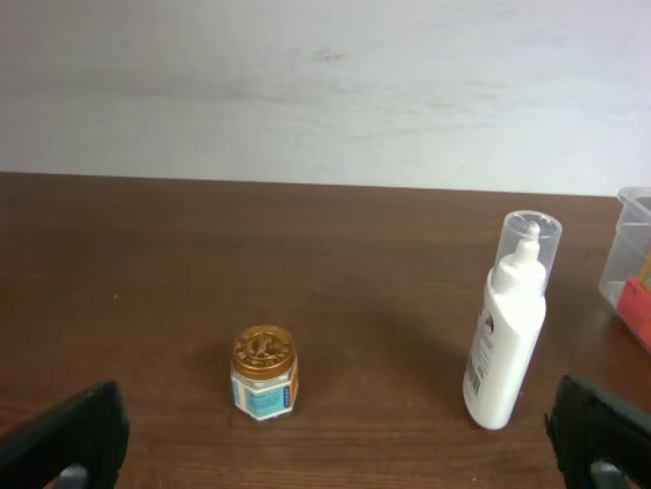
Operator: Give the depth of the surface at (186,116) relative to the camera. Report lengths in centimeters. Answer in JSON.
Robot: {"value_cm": 60.9}
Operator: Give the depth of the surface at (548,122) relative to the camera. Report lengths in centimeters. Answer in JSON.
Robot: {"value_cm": 57.3}
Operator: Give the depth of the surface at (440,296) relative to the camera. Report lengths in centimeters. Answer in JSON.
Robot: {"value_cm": 40.7}
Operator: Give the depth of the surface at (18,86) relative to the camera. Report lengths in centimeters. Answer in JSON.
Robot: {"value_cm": 61.0}
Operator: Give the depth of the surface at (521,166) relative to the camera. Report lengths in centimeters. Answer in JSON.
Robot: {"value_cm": 60.8}
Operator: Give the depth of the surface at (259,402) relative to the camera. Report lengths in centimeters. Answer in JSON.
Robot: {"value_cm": 27.7}
